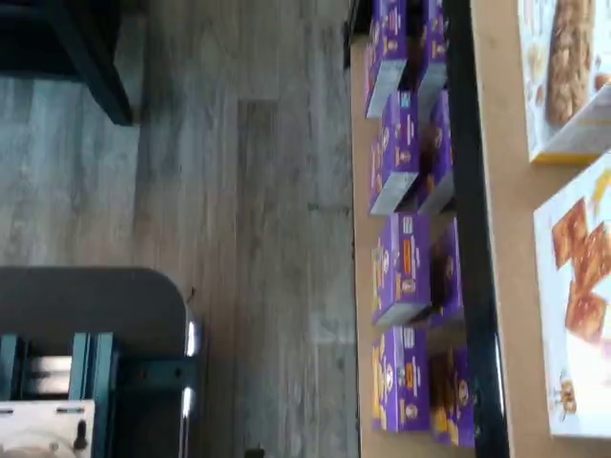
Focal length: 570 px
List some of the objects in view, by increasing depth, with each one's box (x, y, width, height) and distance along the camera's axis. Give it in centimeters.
- white cereal box: [534, 152, 77, 286]; 32.5 cm
- white cereal box: [518, 0, 93, 164]; 34.6 cm
- black shelf: [344, 0, 166, 458]; 40.2 cm
- purple snack box: [373, 326, 57, 106]; 79.2 cm
- purple snack box: [449, 347, 25, 101]; 81.8 cm
- purple snack box: [372, 213, 59, 112]; 84.0 cm
- purple snack box: [369, 92, 51, 123]; 88.2 cm
- purple snack box: [430, 218, 33, 109]; 88.9 cm
- purple snack box: [366, 0, 43, 118]; 94.4 cm
- purple snack box: [416, 90, 38, 125]; 95.1 cm
- purple snack box: [418, 0, 29, 132]; 95.3 cm

